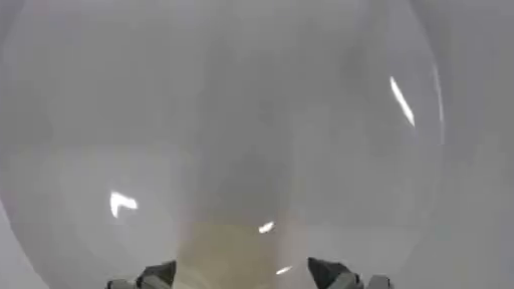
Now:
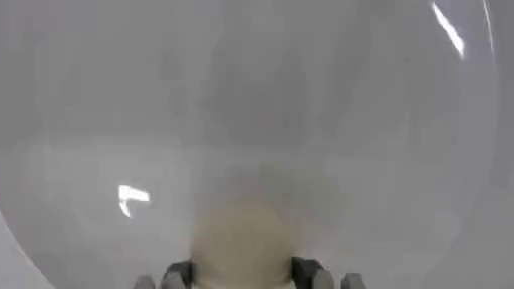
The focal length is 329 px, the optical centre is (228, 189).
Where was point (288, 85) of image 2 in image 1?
[262, 110]
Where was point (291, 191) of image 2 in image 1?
[264, 201]
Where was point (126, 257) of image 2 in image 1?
[117, 258]
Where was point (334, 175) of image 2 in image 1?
[302, 187]
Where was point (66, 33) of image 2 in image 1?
[68, 62]
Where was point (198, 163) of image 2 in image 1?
[182, 175]
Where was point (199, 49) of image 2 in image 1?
[184, 77]
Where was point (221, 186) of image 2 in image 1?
[202, 196]
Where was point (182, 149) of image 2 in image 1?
[168, 163]
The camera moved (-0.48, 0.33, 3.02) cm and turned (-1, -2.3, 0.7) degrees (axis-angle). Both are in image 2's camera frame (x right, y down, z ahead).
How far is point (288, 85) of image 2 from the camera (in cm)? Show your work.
Same point in image 1: (262, 110)
Lens distortion: small
With the camera's turn undone = (262, 110) rotated by (1, 2.3, -0.7) degrees = (275, 103)
Shift in y = 103 - 85 = 18 px
Pixels from centre = 103 - 189 = -86 px
Depth = (focal length * move down - pixels from centre * move ahead) / shift = (329 * 0.33 - (-86) * 3.02) / 18 = (108.57 - (-259.72)) / 18 = 368.29 / 18 = 20.5 cm
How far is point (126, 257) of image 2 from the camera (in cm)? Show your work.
Same point in image 1: (117, 258)
Lens distortion: small
With the camera's turn undone = (117, 258) rotated by (1, 2.3, -0.7) degrees = (133, 252)
Shift in x = 133 - 126 = 7 px, too small to triangulate
Estimated depth ~ 22.4 cm
